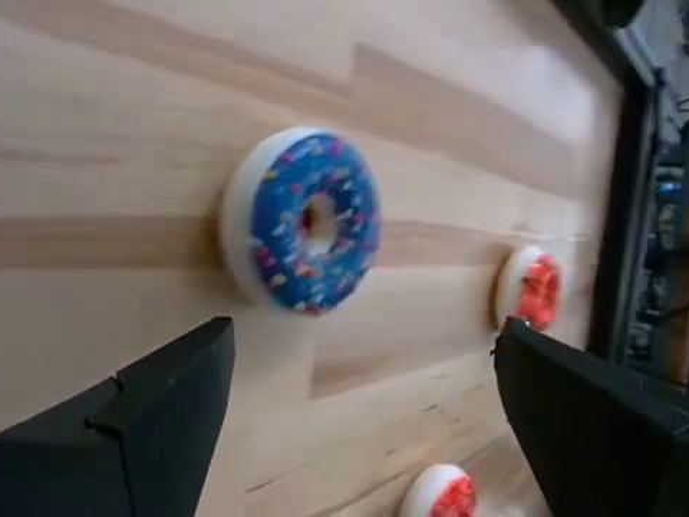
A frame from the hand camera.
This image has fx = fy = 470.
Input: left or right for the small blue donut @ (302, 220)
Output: left
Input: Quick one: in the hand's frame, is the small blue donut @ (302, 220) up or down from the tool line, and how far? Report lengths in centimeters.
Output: 2.6 centimetres up
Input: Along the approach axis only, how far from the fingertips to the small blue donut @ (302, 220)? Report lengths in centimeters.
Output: 1.4 centimetres
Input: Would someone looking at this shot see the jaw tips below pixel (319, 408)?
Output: no
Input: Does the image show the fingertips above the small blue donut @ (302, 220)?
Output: no
